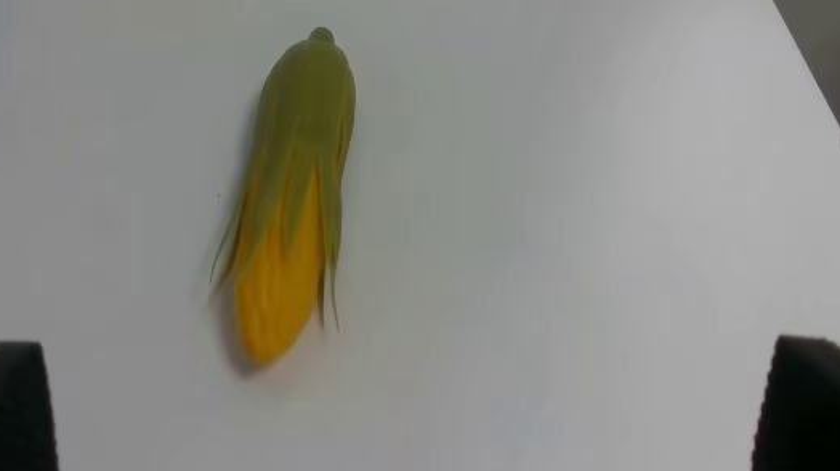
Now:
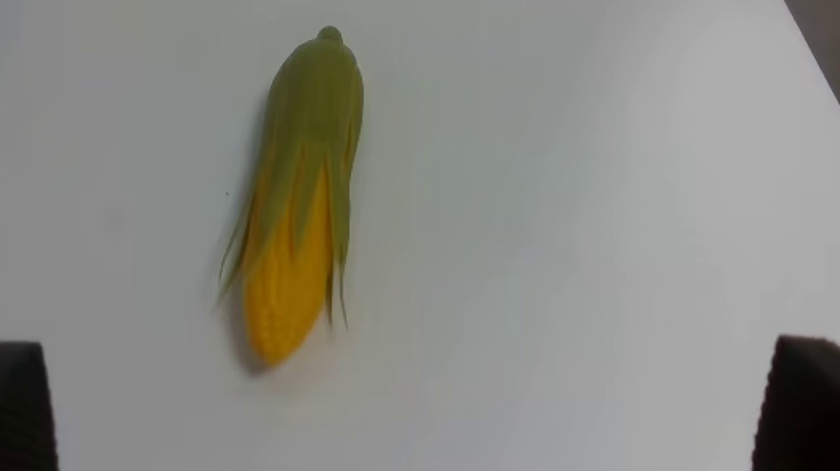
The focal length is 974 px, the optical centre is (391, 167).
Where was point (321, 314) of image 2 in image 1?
[312, 315]
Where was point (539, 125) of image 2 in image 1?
[530, 126]
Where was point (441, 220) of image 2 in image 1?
[432, 221]
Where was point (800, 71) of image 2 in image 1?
[790, 72]
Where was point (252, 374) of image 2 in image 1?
[244, 374]
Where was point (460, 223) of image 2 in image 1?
[452, 224]
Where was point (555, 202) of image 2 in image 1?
[546, 203]
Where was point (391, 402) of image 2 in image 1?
[382, 403]
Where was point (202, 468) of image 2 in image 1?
[193, 469]
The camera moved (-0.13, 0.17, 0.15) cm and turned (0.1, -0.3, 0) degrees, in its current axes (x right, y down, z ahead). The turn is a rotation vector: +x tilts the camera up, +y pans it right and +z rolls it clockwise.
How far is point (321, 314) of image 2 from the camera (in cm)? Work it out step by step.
Match in image 1: (312, 315)
Lens distortion: small
With the camera's turn undone = (312, 315) rotated by (-0.1, 0.3, 0) degrees = (317, 317)
Parallax in x = 317 - 321 = -4 px, too small to triangulate
Depth by eye: about 45.3 cm
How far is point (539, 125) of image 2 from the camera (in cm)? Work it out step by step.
Match in image 1: (530, 126)
Lens distortion: small
With the camera's turn undone = (530, 126) rotated by (-0.1, 0.3, 0) degrees = (535, 128)
Parallax in x = 535 - 539 = -4 px, too small to triangulate
Depth by eye: about 52.8 cm
